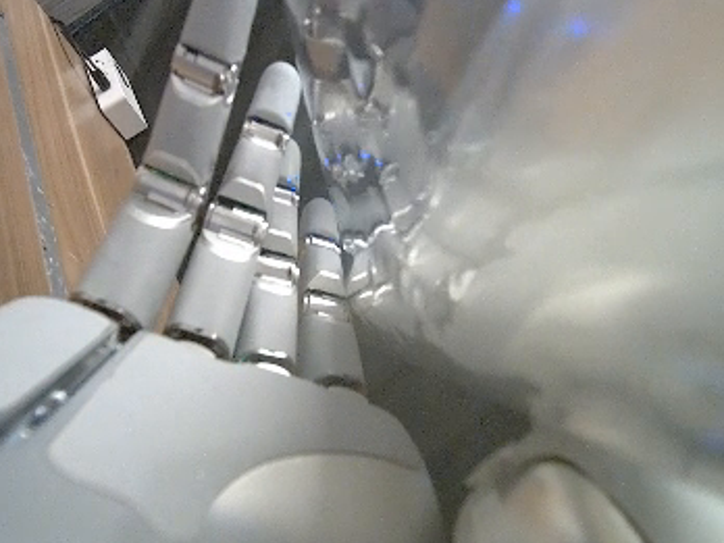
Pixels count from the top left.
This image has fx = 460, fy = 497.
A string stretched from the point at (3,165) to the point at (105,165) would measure 24.1 cm.
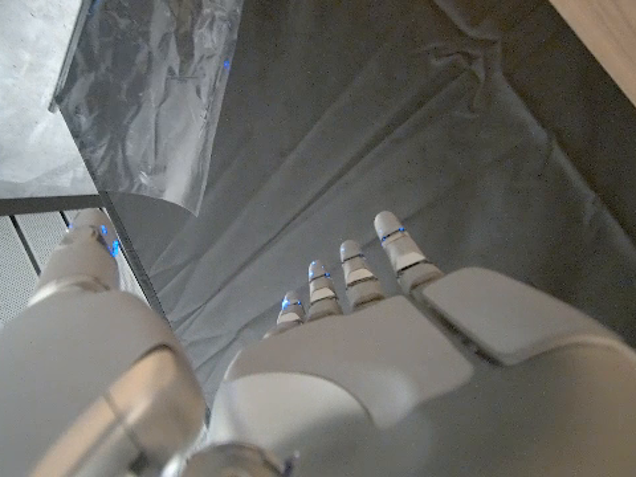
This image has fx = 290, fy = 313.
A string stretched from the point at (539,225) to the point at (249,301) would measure 45.4 cm.
